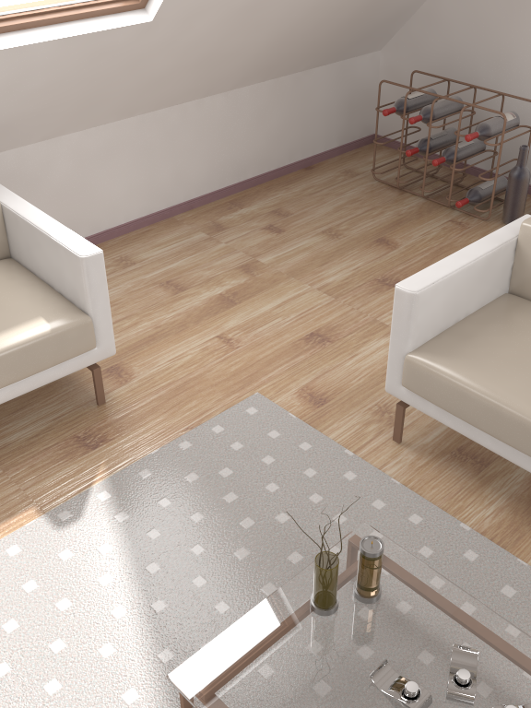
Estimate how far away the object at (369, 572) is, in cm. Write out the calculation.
Opposite edges: (372, 535), (366, 602)
Physical span ≈ 17.6 cm
Apparent span = √((372 - 366)² + (602 - 535)²) = 67 px
Focal length ≈ 820 px
Depth = focal length × physical span / apparent span = 820 × 17.6 / 67 = 215.4 cm
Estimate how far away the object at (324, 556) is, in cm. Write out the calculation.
Opposite edges: (324, 512), (324, 611)
Physical span ≈ 25.0 cm
Apparent span = 611 - 512 = 99 px
Depth = focal length × physical span / apparent span = 820 × 25.0 / 99 = 207.1 cm
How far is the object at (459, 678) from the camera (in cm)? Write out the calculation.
Opposite edges: (465, 645), (460, 701)
Physical span ≈ 13.5 cm
Apparent span = √((465 - 460)² + (701 - 645)²) = 56 px
Depth = focal length × physical span / apparent span = 820 × 13.5 / 56 = 197.7 cm
